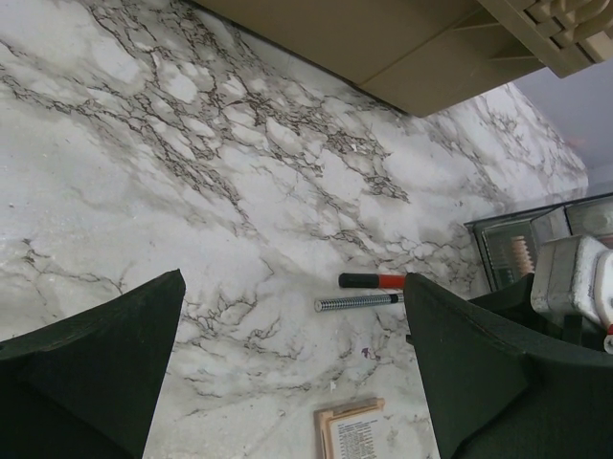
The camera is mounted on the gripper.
Prompt: Relative to the camera, is pixel (40, 323) nearer than pixel (550, 102)?
A: Yes
B: No
Response: A

Prompt: Between pixel (424, 243) and pixel (135, 97), how far is it?
A: 6.8 inches
B: 12.3 inches
C: 22.4 inches
Response: B

Prompt: What's the z-distance of pixel (286, 183) from the camera?
A: 12.5 inches
B: 8.0 inches
C: 30.5 inches
D: 19.5 inches
Response: A

Prompt: From where this photo was taken, how far away is pixel (135, 97)?
A: 10.0 inches
B: 5.3 inches
Response: A

Prompt: camera to pixel (376, 348) distance pls
A: 19.9 inches
B: 13.7 inches
Response: B

Prompt: What's the camera depth reading for pixel (424, 243)?
A: 30.1 inches
B: 55.1 inches
C: 16.4 inches
Response: C

Prompt: Please tell me the depth of pixel (393, 433) as seen from the camera.
A: 13.5 inches
B: 6.6 inches
Response: A

